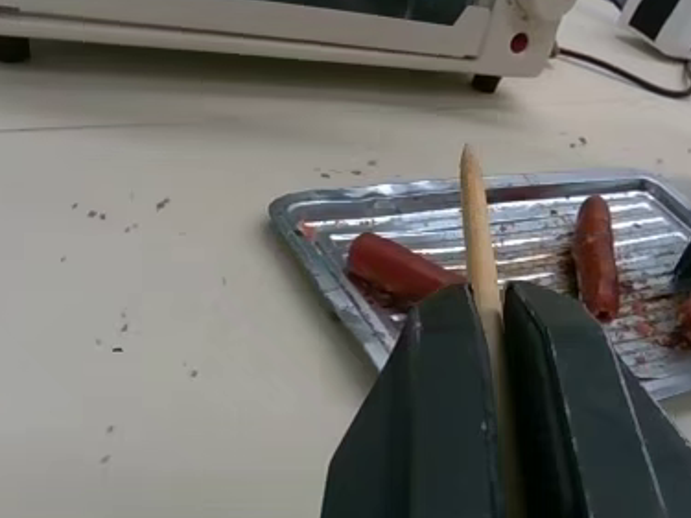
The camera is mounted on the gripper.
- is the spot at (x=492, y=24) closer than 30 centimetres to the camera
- nope
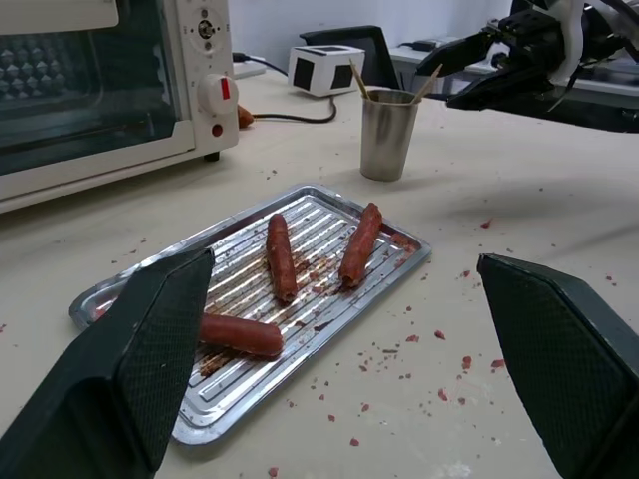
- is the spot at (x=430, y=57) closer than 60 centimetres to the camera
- yep
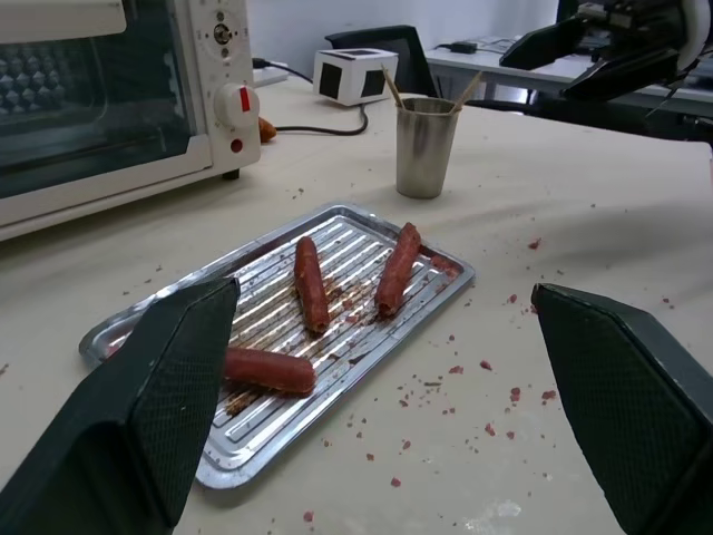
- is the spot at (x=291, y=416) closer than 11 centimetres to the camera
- nope
